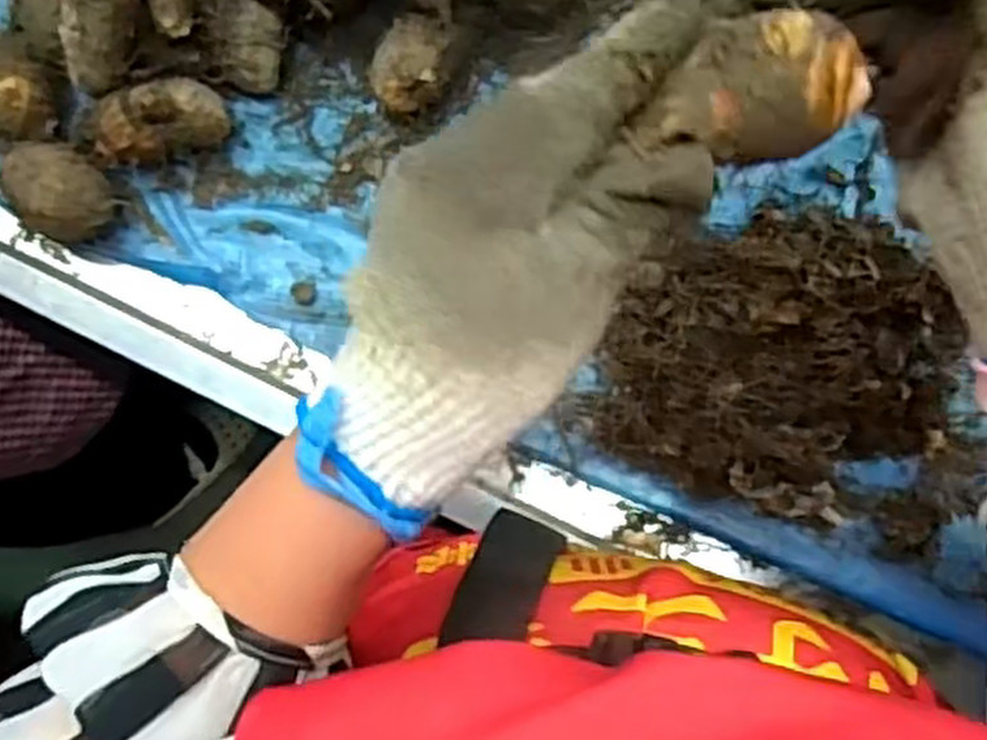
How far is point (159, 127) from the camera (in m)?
0.48
